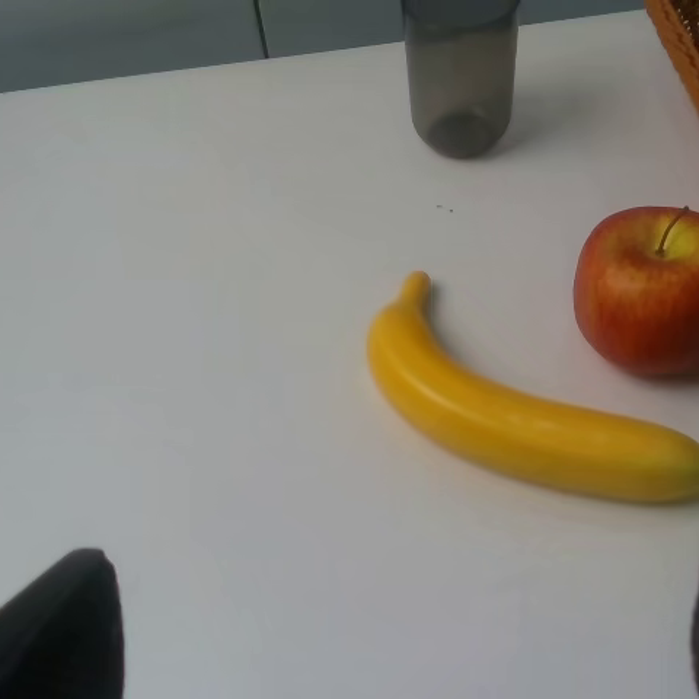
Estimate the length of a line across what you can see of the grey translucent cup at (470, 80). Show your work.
Actual span: about 6.4 cm
Edge pixels: (408, 80), (513, 80)
Span in the image = 513 - 408 = 105 px
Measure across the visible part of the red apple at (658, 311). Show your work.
Actual span: about 8.3 cm
Edge pixels: (658, 207), (658, 377)
Span in the image = 377 - 207 = 170 px
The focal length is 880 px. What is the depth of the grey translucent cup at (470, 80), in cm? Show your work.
Depth = focal length * actual span / span in the image = 880 * 6.4 / 105 = 53.6 cm
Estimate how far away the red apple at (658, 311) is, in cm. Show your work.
Depth = focal length * actual span / span in the image = 880 * 8.3 / 170 = 43.0 cm
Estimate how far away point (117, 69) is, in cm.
72.0
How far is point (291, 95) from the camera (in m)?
0.627
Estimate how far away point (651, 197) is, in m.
0.539
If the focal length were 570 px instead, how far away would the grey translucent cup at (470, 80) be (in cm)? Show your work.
Depth = focal length * actual span / span in the image = 570 * 6.4 / 105 = 34.7 cm
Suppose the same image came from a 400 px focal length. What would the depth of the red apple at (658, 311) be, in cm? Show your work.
Depth = focal length * actual span / span in the image = 400 * 8.3 / 170 = 19.5 cm
